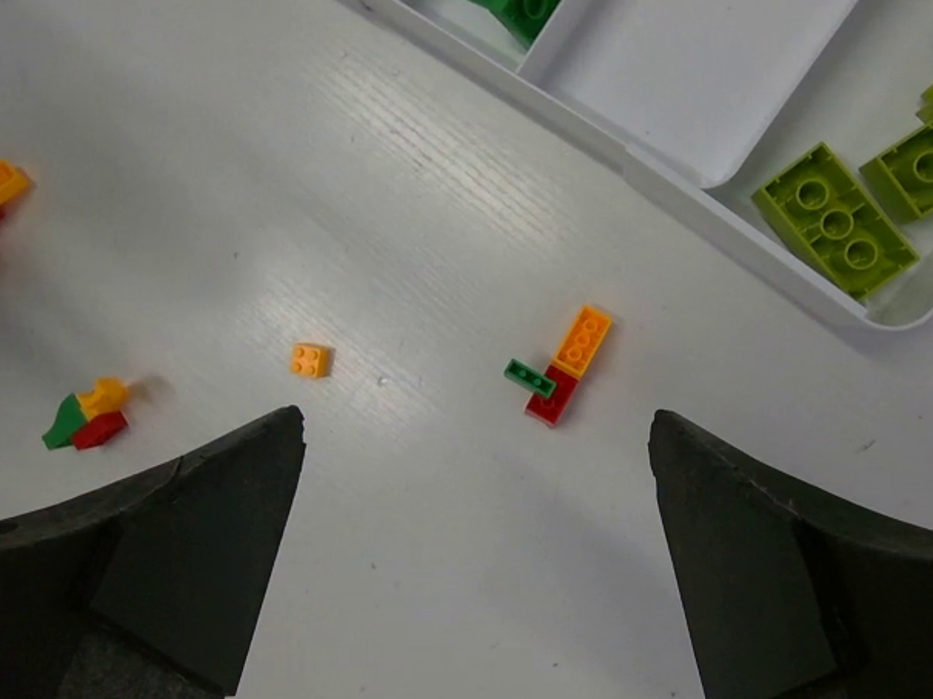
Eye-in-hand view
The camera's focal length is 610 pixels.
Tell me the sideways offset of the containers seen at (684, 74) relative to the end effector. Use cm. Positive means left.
-9.2
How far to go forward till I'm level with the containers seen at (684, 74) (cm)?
19.9
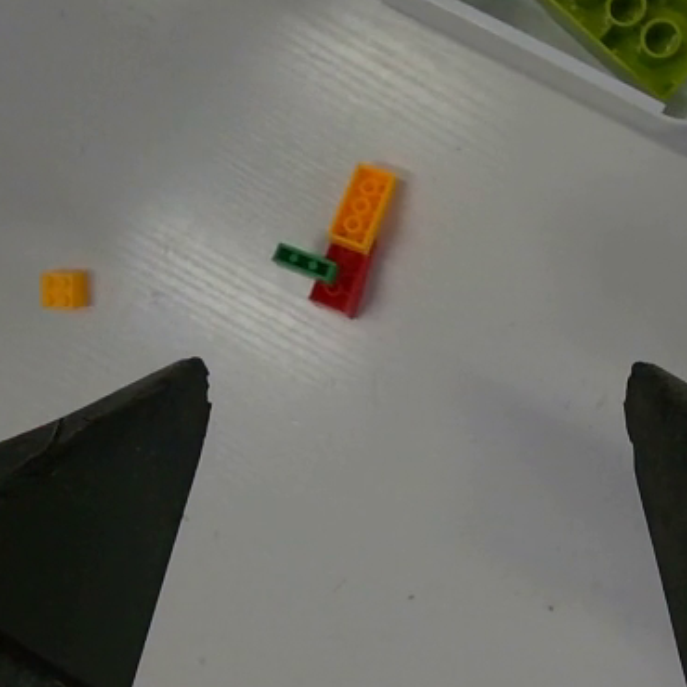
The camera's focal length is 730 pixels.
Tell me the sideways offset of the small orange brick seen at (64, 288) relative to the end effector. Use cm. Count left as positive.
15.9
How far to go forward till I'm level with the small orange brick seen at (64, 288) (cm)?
11.9
